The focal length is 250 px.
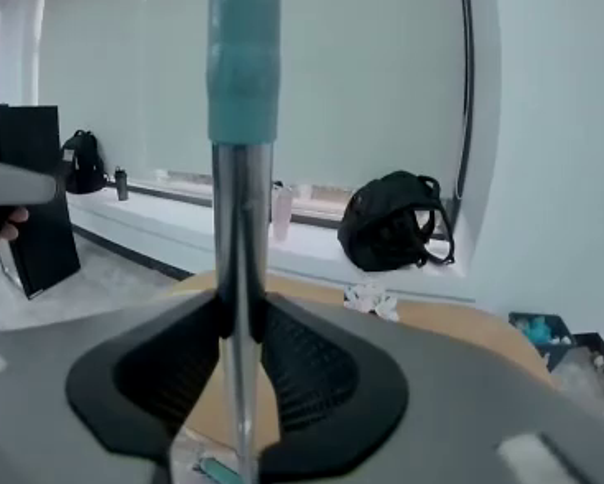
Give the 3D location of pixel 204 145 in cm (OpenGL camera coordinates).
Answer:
(-51.7, 50.9, -119.1)

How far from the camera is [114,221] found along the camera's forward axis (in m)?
1.351

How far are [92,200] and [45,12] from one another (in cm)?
214.5

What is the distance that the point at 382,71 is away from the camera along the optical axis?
0.888m

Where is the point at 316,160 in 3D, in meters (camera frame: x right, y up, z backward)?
(0.077, 0.370, -1.115)

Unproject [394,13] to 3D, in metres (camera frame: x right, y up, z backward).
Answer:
(0.448, 0.896, -0.759)

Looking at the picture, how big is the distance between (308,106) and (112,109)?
1.387 meters

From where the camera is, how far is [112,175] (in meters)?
1.474

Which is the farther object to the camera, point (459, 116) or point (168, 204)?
point (168, 204)

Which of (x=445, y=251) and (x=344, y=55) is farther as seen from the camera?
(x=445, y=251)

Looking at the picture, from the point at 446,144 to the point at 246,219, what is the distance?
3.850 feet

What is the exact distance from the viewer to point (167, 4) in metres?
0.831

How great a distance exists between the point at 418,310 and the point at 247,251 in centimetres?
73.4

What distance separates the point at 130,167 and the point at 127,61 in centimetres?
73.5

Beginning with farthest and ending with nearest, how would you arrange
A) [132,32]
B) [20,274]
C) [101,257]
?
[101,257] → [132,32] → [20,274]

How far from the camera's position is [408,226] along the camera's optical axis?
0.901 meters

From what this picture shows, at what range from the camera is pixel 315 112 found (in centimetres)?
101.5

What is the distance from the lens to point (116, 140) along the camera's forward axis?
4.327 ft

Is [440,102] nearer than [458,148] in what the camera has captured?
Yes

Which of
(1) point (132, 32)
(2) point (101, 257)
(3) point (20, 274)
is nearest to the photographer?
(3) point (20, 274)

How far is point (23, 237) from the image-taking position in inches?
31.97

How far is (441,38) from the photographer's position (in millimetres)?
780

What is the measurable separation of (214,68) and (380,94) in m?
1.095
